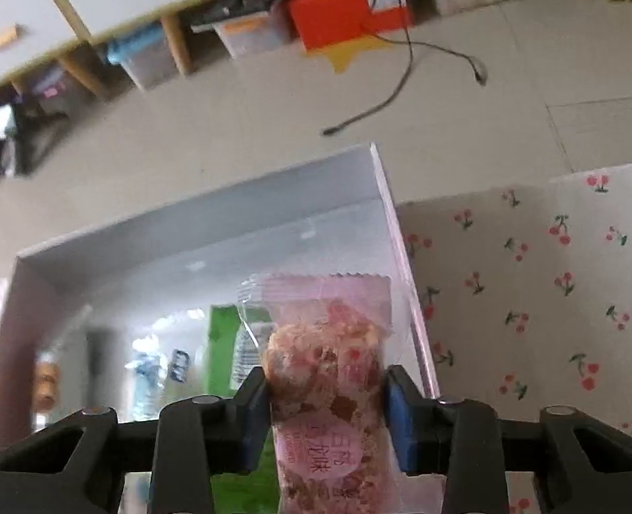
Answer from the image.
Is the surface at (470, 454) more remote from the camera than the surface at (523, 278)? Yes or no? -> No.
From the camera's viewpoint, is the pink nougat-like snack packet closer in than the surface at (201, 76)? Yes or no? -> Yes.
